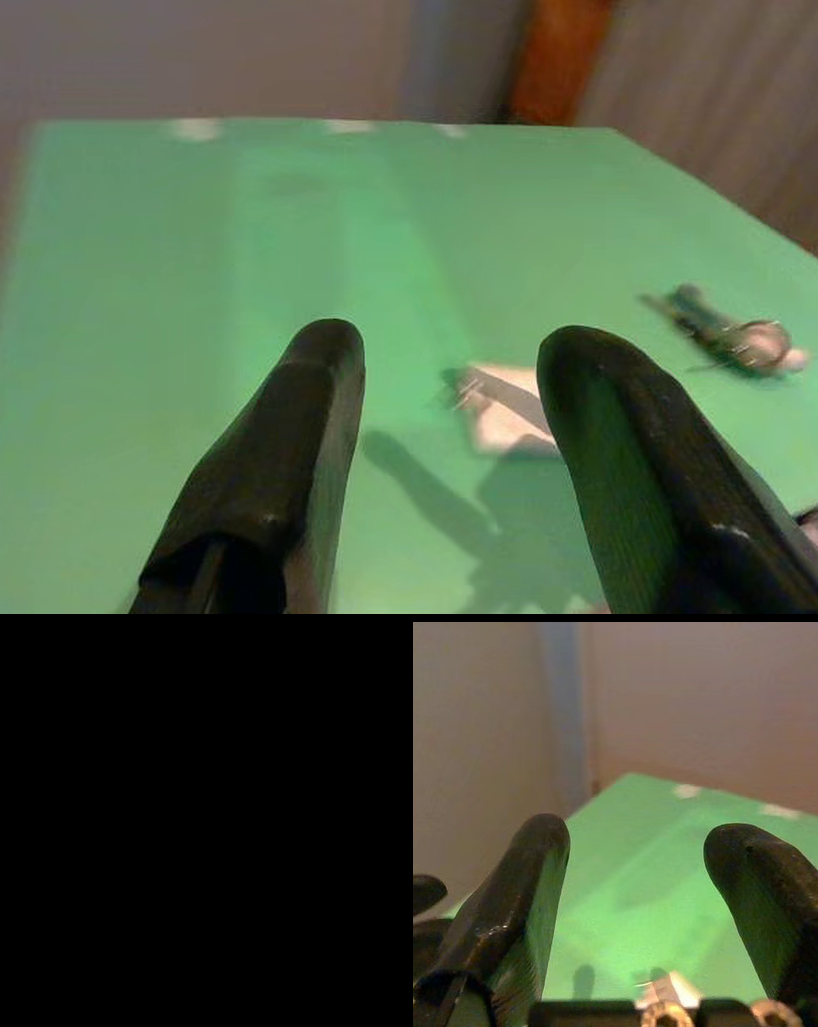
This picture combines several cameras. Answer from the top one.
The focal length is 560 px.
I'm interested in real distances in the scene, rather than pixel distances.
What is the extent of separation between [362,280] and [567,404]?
249 millimetres

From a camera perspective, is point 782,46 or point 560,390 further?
point 782,46

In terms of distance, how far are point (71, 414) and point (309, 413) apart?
0.206 metres

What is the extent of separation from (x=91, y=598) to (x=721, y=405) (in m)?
0.301

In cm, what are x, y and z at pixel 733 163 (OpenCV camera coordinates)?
(49.8, -22.1, 84.3)

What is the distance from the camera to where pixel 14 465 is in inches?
8.13

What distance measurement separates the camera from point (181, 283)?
11.85 inches

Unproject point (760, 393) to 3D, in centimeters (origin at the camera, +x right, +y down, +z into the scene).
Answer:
(20.2, 5.0, 31.6)

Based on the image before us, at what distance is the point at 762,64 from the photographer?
2.600ft

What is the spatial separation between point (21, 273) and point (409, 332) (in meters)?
0.205

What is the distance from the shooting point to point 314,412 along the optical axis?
0.068 meters

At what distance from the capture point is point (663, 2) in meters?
0.834

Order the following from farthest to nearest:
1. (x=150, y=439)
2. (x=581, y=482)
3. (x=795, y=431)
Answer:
(x=795, y=431) → (x=150, y=439) → (x=581, y=482)

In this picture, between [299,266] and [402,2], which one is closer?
[299,266]

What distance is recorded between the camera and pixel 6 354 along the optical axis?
0.246m

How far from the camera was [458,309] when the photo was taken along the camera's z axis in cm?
32.4

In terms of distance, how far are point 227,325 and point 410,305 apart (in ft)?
0.329

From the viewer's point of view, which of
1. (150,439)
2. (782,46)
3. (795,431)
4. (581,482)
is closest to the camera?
(581,482)

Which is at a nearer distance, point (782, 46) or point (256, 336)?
point (256, 336)

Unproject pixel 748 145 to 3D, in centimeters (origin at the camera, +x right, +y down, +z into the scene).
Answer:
(51.3, -24.3, 82.5)

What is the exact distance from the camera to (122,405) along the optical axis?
0.235 meters

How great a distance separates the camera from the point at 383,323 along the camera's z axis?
30.2 centimetres

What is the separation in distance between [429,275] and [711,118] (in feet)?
2.372
